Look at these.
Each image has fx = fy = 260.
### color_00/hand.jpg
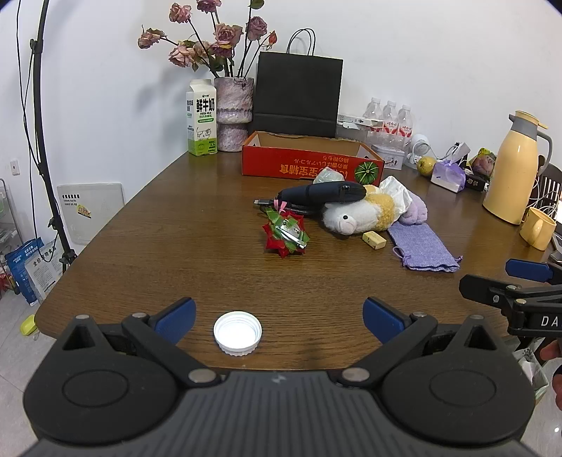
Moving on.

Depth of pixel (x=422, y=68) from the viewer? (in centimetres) 72.0
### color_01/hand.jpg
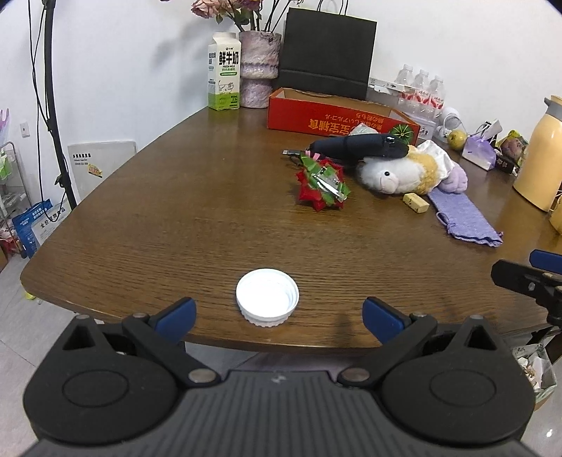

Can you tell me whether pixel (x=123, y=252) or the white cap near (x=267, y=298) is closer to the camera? white cap near (x=267, y=298)
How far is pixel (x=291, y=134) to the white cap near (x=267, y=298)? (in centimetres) 42.1
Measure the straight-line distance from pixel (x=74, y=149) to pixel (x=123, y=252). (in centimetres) 114.4
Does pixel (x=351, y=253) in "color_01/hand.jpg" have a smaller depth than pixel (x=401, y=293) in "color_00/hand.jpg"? yep
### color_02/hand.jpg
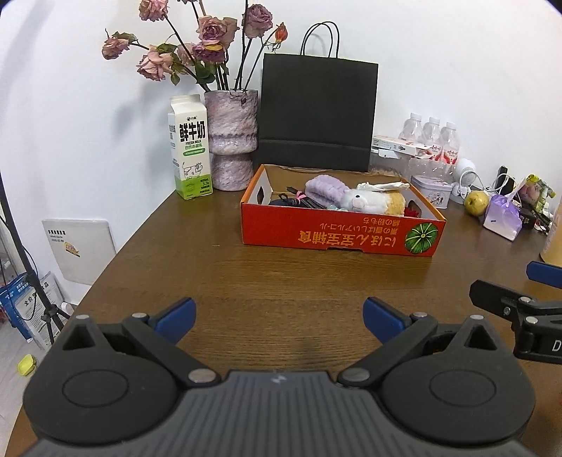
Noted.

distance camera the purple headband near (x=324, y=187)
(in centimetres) 52.4
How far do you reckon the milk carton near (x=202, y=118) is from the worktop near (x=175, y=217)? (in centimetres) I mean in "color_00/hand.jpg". 42.5
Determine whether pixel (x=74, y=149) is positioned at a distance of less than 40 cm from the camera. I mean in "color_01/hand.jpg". nope
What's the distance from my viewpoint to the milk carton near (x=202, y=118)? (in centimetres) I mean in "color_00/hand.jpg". 68.9
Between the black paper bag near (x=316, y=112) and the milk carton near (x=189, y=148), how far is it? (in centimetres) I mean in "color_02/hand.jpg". 28.4
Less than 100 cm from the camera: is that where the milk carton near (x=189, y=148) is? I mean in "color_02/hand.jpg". yep
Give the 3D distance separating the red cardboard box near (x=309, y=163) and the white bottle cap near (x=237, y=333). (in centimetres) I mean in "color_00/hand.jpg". 44.4
